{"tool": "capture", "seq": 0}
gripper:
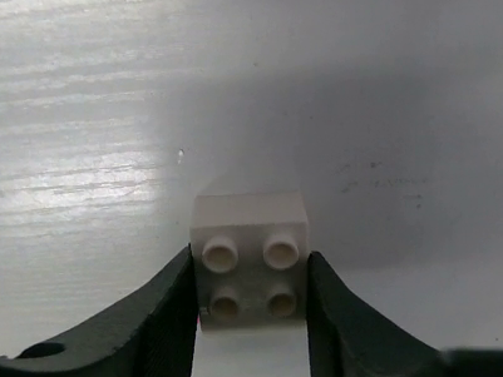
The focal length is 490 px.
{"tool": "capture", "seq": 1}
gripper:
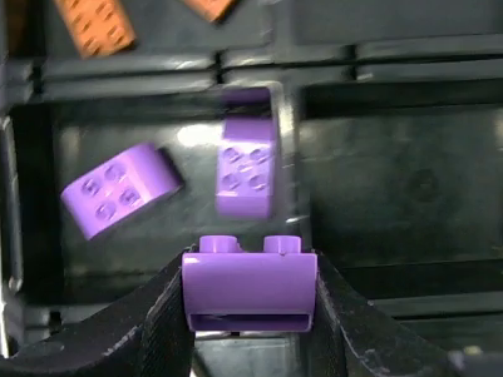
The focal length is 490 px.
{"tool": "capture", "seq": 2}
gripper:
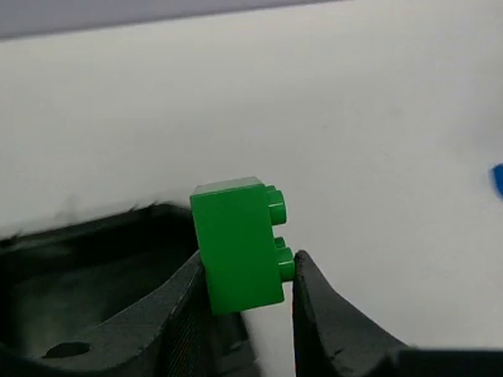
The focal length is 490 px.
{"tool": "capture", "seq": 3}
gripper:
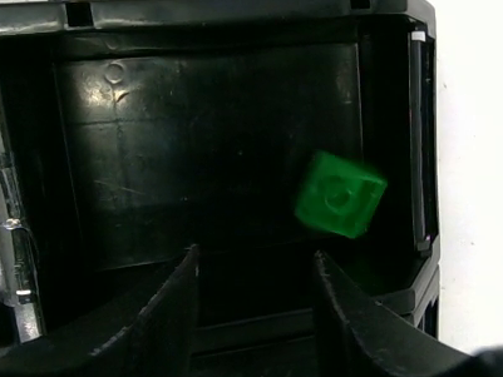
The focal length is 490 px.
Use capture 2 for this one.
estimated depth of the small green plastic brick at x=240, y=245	133 mm
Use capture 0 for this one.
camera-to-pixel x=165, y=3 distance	125 mm
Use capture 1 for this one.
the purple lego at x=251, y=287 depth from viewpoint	119 mm
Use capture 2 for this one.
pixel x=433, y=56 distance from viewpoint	534 mm
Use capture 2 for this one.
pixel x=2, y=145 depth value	416 mm
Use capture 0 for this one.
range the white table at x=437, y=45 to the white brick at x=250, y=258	76 mm
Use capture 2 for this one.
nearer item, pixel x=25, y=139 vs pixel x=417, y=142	Pixel x=25, y=139
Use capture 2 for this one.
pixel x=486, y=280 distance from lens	449 mm
